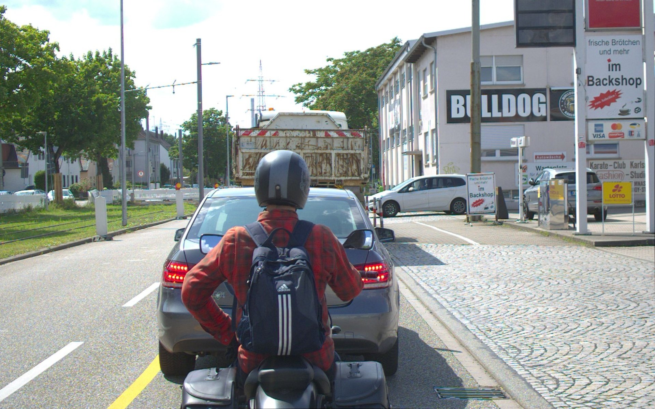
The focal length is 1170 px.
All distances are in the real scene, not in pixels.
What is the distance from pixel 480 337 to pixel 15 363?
4.34m

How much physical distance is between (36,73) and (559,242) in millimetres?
39700

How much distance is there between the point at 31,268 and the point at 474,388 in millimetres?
13625

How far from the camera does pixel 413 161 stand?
68.1 meters

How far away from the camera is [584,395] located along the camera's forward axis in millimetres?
8192

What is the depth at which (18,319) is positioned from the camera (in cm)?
1319

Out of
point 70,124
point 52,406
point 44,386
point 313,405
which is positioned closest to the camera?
point 313,405

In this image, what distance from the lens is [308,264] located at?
474 centimetres

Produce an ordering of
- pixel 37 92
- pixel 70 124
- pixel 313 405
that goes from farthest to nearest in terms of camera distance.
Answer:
pixel 70 124, pixel 37 92, pixel 313 405

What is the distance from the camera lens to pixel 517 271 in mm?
18198

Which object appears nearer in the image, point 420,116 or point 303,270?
point 303,270

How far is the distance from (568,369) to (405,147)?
63300 mm

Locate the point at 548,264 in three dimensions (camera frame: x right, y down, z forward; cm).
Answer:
(365, 105, 1912)

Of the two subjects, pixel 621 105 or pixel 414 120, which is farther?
pixel 414 120

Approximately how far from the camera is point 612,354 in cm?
991

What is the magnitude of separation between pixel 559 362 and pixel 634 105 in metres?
16.9

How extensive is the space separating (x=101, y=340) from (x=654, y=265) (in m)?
10.1

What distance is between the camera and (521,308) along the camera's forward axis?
1353cm

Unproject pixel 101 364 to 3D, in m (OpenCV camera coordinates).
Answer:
(-1.87, 1.37, 9.80)

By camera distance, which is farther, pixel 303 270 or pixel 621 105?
pixel 621 105

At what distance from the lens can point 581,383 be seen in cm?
860

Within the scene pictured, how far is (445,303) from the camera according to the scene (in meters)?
14.3

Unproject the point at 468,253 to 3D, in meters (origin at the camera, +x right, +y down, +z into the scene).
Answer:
(2.80, 1.03, 22.79)
